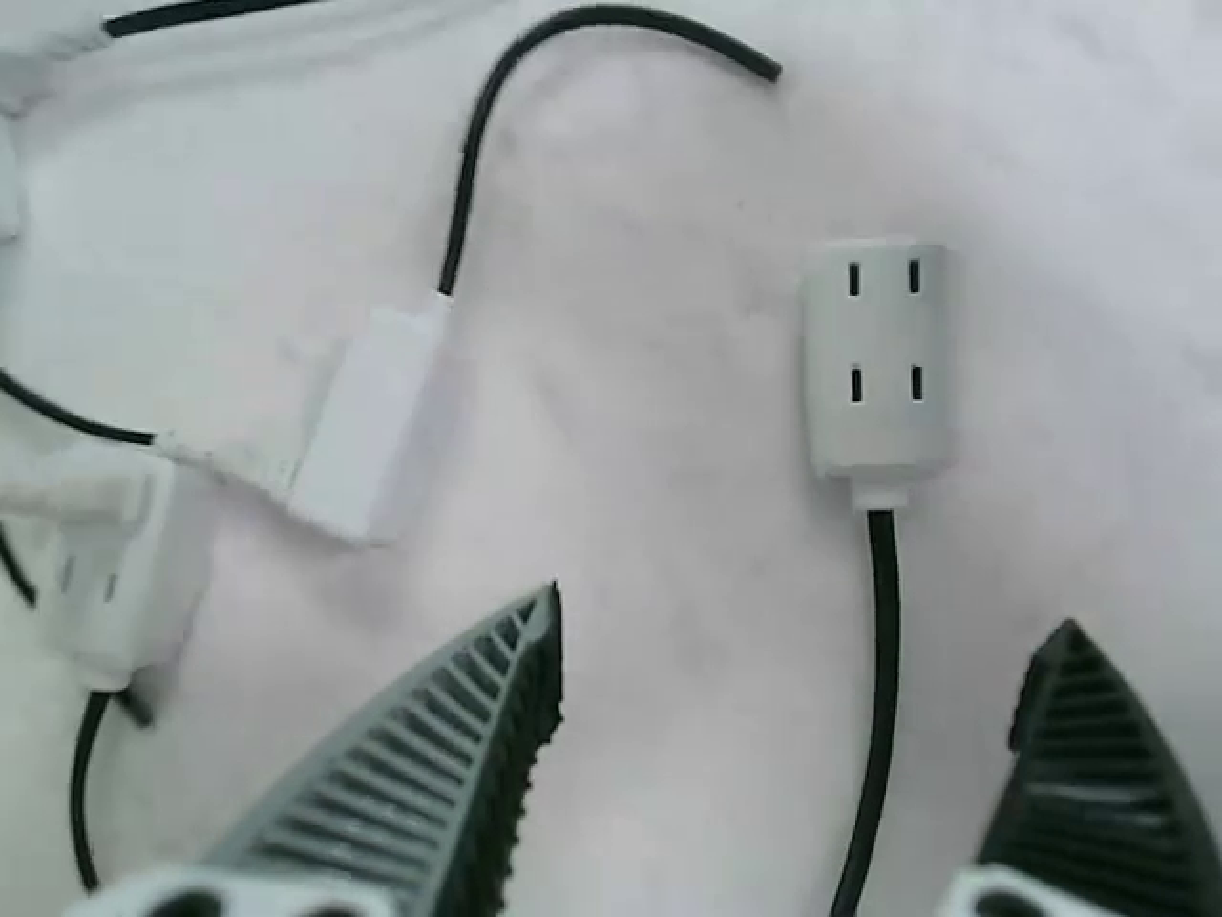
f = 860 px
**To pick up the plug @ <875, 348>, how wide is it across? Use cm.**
3.0cm

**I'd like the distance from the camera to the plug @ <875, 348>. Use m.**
0.190m

